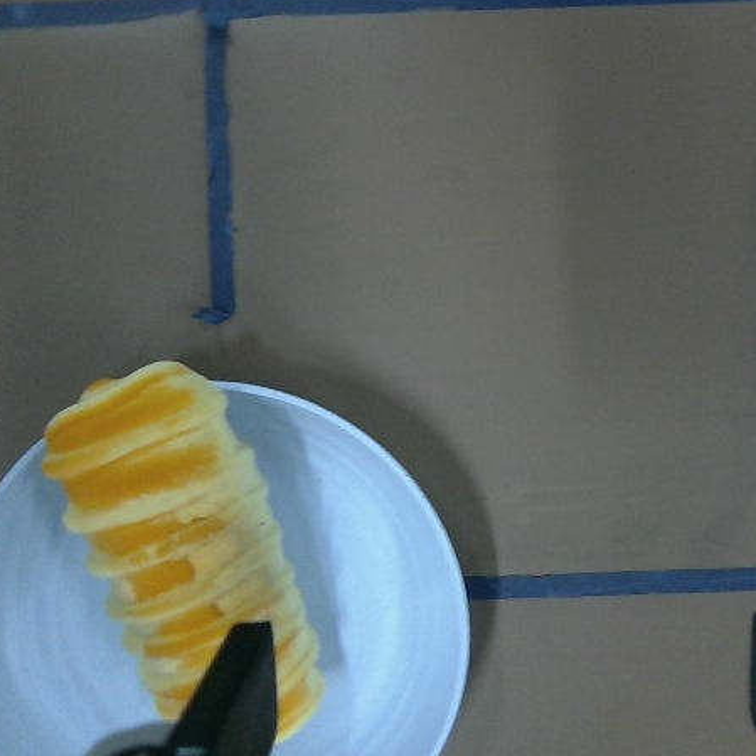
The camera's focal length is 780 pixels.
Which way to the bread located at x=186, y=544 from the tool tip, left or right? Left.
